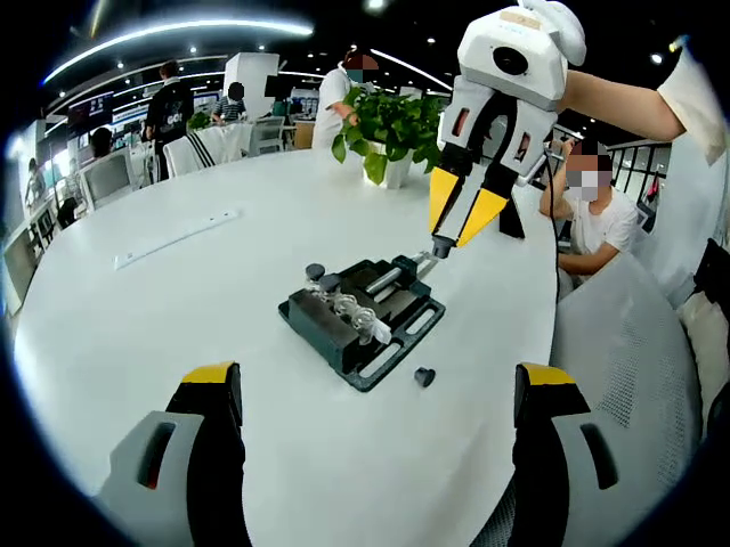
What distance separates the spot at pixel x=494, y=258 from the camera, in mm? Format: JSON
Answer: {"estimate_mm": 423}
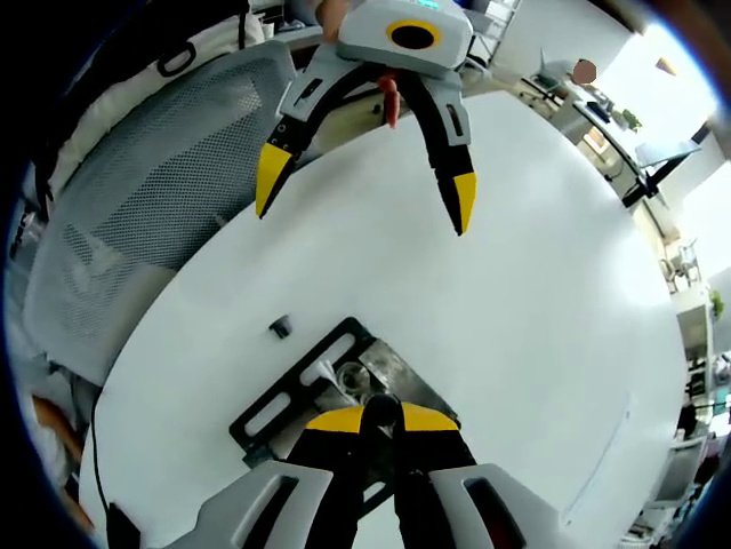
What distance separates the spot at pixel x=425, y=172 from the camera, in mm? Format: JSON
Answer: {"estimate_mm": 258}
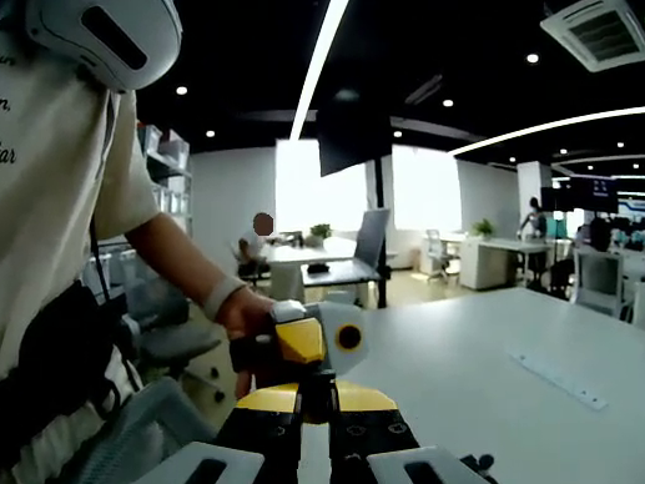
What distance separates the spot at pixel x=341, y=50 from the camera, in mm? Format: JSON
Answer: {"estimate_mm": 2372}
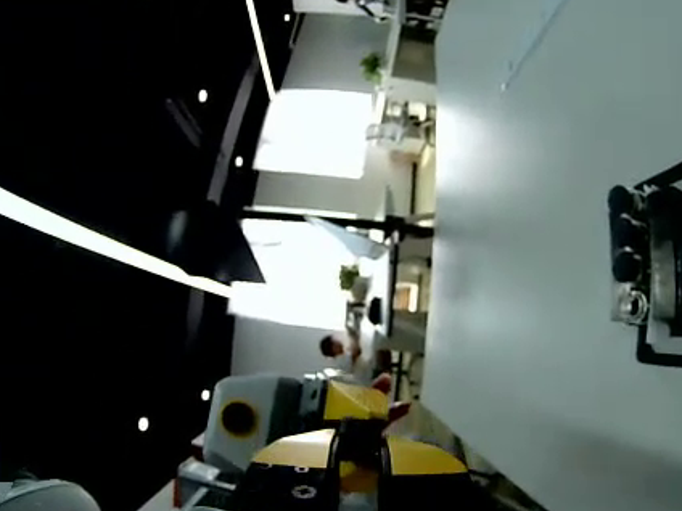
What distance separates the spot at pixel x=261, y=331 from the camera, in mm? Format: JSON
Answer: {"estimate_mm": 4546}
